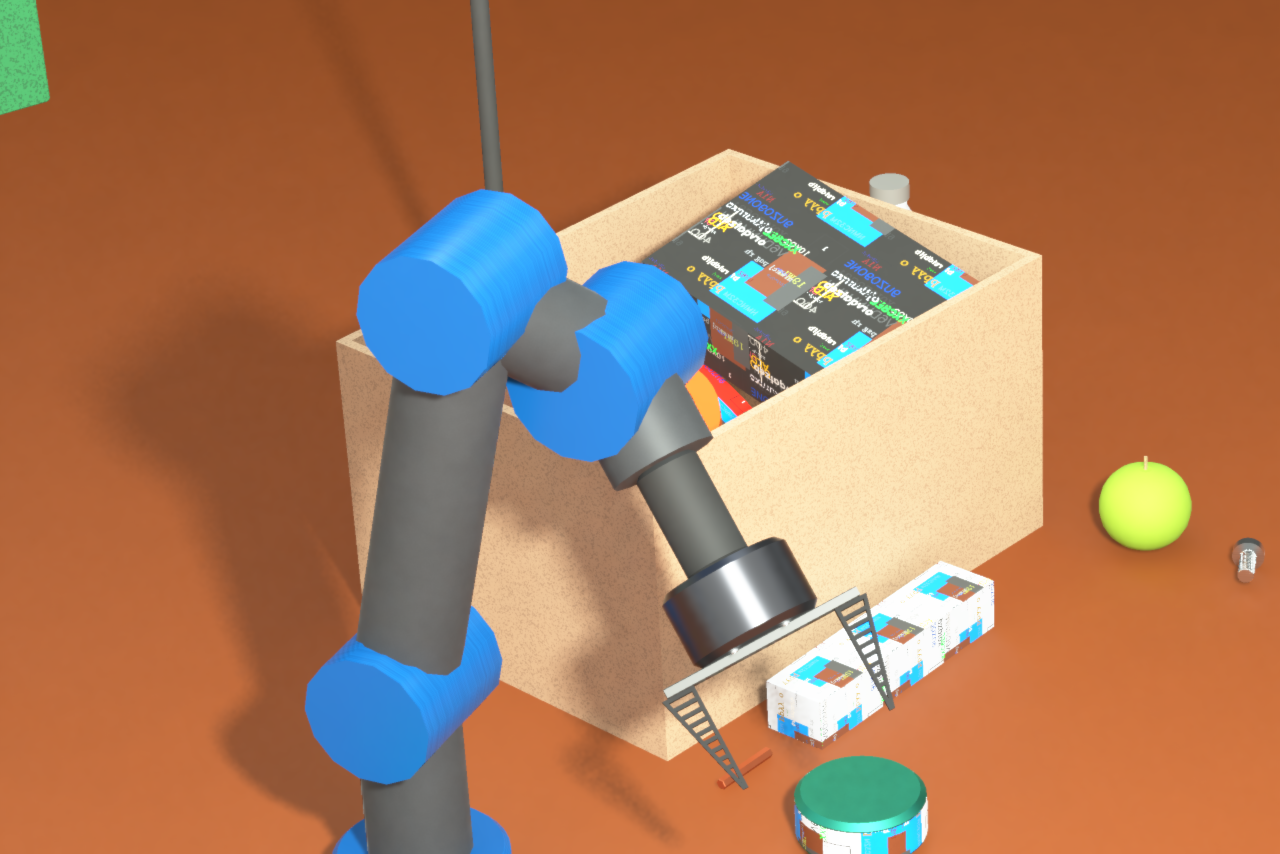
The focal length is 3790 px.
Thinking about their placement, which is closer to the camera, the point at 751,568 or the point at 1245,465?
the point at 751,568

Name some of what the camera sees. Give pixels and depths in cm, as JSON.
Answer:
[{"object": "box", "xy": [908, 647], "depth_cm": 257.3}]

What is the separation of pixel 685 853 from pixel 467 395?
410 millimetres

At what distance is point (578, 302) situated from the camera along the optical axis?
2187 mm

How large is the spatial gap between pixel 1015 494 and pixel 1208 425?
23.3 centimetres

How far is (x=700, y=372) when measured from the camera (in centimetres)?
259.9

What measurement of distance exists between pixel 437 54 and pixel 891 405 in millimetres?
1142

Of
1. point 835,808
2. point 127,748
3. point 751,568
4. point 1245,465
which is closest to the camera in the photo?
point 751,568

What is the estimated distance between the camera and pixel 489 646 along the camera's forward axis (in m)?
2.337

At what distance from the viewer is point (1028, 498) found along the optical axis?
2748 millimetres

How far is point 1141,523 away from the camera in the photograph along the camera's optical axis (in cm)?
269.8

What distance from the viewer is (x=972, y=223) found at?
3226 millimetres

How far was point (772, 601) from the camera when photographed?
7.150 feet

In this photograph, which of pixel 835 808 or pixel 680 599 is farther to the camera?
pixel 835 808

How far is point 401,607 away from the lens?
225.9 centimetres

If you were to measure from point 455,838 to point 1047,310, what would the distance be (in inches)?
35.96

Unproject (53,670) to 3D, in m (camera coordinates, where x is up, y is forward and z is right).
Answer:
(-0.172, 2.669, -0.413)

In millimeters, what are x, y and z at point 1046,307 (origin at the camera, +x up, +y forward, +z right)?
(97, 3081, 331)
